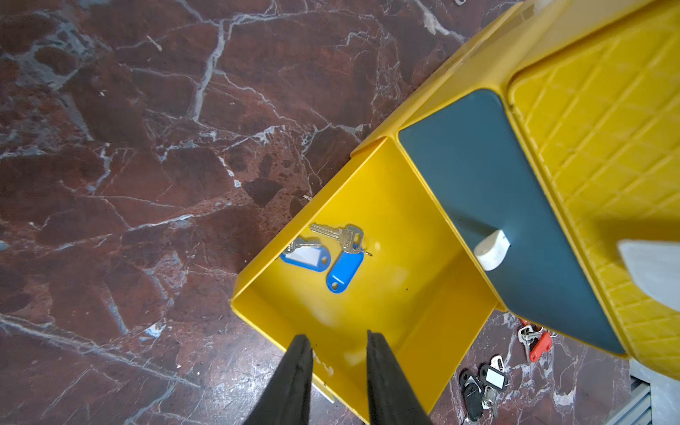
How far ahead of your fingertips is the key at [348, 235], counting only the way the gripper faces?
136 mm.
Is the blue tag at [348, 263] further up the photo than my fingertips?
Yes.
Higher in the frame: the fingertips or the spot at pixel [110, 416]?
The fingertips.
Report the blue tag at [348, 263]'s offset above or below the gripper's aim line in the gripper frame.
Down by 58 mm.
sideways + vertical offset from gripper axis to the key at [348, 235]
Right by 10 mm, down by 37 mm.
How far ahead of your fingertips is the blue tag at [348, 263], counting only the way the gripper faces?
123 mm.
